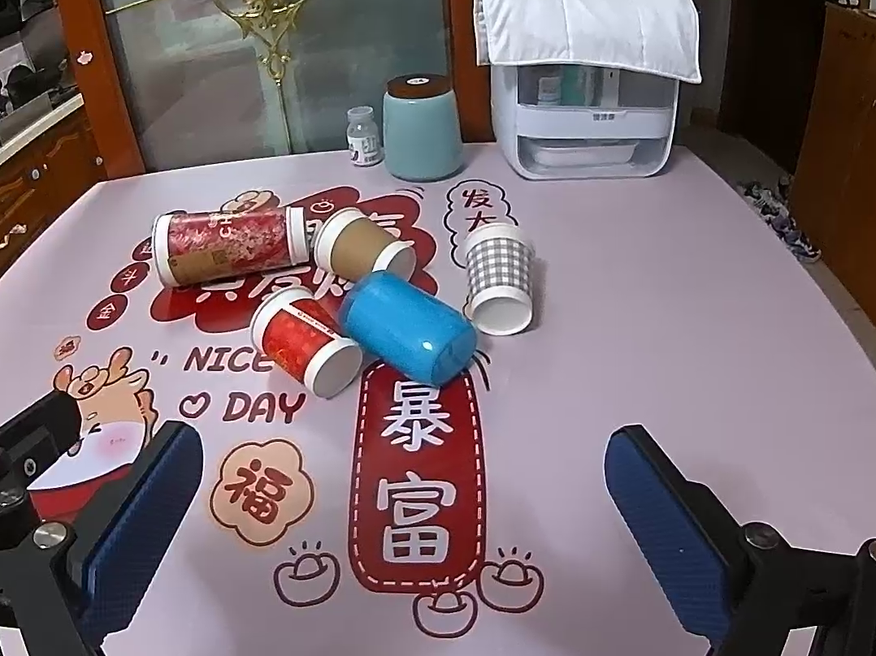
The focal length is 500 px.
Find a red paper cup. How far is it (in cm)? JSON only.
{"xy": [292, 327], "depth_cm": 39.1}
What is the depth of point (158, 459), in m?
0.09
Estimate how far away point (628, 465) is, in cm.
10.3
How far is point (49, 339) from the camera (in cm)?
49.2
